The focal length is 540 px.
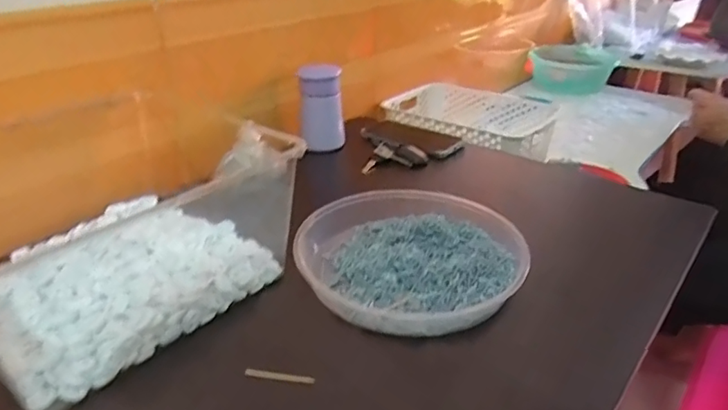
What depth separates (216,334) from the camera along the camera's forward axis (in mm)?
509

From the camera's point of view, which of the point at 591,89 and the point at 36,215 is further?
the point at 591,89

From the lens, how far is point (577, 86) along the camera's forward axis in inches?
61.00

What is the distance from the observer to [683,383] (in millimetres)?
1404

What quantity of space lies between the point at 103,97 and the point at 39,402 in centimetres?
35.9

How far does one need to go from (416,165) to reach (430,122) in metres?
0.19

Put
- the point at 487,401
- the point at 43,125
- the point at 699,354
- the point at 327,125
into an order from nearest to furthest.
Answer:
1. the point at 487,401
2. the point at 43,125
3. the point at 327,125
4. the point at 699,354

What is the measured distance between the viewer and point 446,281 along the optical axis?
1.773ft

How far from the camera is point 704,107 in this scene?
42.18 inches

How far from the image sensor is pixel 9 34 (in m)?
0.57

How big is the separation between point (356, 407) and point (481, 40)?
121.1cm

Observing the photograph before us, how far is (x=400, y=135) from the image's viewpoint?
947mm

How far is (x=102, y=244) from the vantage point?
56.5 cm

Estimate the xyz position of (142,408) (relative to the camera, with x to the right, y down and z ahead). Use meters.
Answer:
(-0.171, 0.157, 0.419)

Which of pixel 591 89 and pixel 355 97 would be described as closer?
pixel 355 97

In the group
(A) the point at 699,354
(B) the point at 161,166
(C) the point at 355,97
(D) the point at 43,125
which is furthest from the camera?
(A) the point at 699,354

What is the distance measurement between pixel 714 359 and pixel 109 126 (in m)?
1.15

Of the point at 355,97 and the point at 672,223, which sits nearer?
the point at 672,223

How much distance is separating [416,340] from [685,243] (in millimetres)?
453

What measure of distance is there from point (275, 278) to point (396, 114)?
1.902 feet

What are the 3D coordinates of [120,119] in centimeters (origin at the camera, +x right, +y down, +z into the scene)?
(-29.5, -10.3, 65.6)

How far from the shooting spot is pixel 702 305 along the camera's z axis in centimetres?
102.8

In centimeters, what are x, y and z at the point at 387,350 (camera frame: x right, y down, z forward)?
(2.1, 12.5, 46.9)
